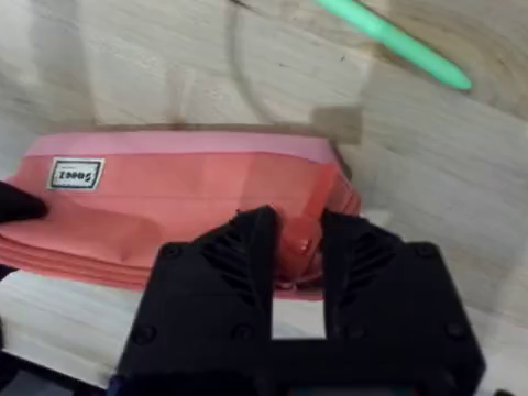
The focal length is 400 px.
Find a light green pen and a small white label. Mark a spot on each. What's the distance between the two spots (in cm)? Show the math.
Light green pen: at (402, 42), depth ~ 20.4 cm
Small white label: at (76, 172), depth ~ 24.5 cm
Offset in the image plane ~ 19.8 cm
Depth offset = 24.5 - 20.4 = 4.1 cm
Distance = sqrt(offset in the image plane**2 + depth offset**2) = sqrt(19.8**2 + 4.1**2) = 20.2 cm
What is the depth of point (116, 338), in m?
0.403
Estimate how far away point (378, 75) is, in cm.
22.2
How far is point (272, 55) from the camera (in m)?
0.227
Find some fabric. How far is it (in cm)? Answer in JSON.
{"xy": [138, 188], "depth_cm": 23.3}
